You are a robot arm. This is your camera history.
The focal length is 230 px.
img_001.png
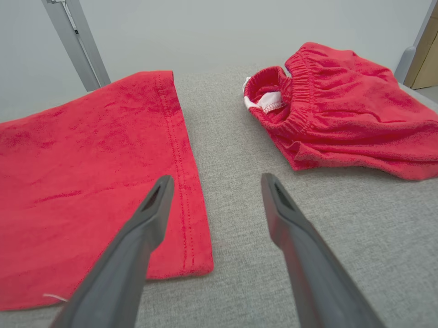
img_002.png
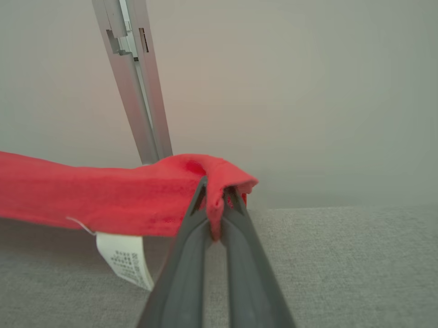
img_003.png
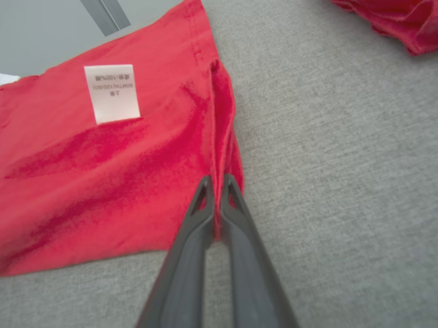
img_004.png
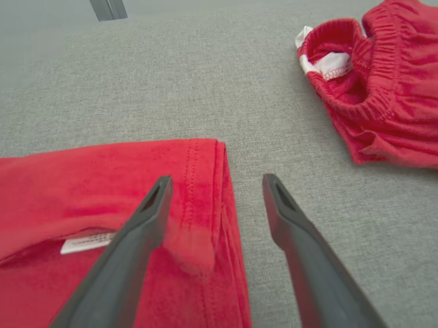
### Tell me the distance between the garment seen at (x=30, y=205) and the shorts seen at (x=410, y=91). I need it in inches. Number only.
9.6

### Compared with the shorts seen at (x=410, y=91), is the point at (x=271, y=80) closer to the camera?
No

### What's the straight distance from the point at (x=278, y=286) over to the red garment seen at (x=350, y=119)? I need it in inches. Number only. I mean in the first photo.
5.0

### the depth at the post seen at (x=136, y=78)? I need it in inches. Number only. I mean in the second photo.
15.3

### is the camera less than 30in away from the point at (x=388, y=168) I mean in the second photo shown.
Yes

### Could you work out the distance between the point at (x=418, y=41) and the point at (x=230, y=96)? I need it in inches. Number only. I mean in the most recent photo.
5.2

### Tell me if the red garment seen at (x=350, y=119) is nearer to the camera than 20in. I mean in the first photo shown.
Yes

